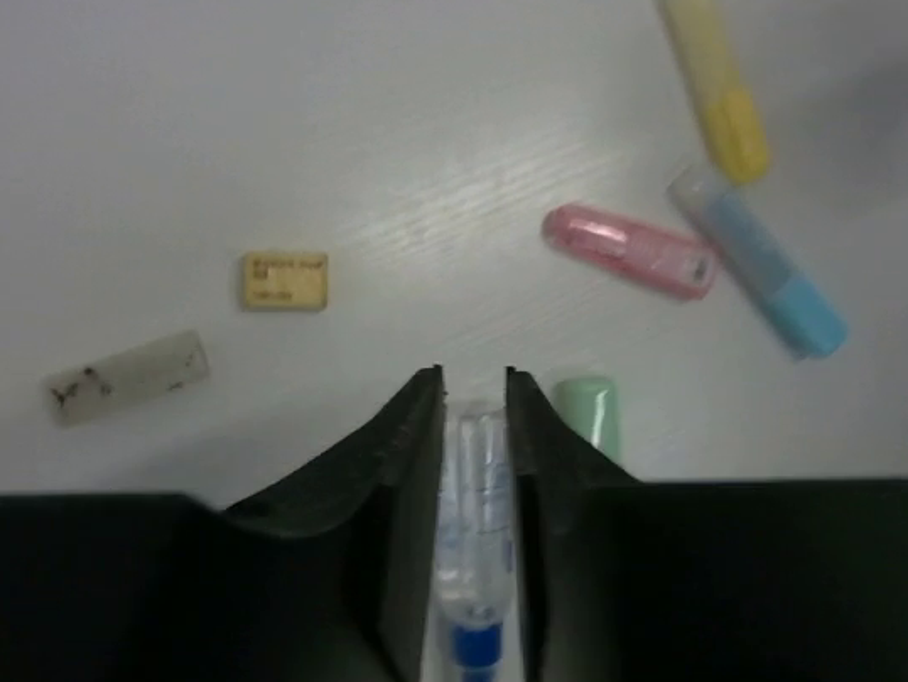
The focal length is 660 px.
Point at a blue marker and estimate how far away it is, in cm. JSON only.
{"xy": [802, 316], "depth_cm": 32.5}
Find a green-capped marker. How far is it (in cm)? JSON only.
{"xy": [588, 409], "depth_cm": 29.8}
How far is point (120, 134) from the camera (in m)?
0.26
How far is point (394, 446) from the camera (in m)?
0.10
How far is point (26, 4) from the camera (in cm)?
24.9
